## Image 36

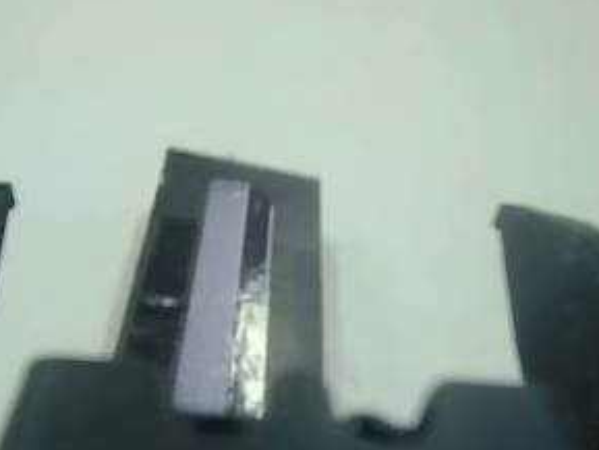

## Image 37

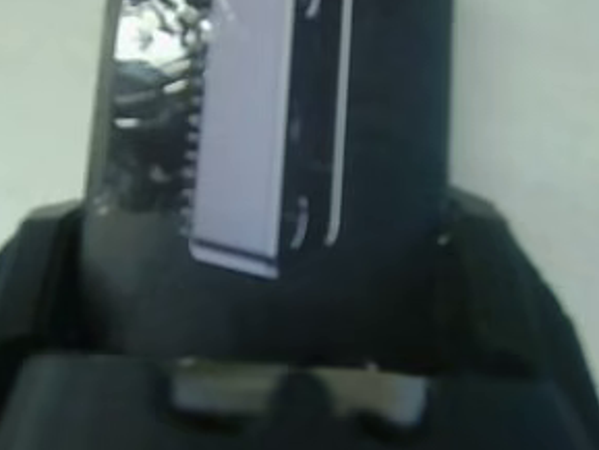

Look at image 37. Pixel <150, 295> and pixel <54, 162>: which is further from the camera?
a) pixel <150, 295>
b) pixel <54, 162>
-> b)
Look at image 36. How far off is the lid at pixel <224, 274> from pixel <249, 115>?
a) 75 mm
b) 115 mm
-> b)
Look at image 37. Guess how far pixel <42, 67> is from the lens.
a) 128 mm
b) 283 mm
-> a)
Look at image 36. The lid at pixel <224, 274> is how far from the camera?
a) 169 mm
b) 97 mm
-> a)
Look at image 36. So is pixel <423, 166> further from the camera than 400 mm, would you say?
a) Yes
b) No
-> b)
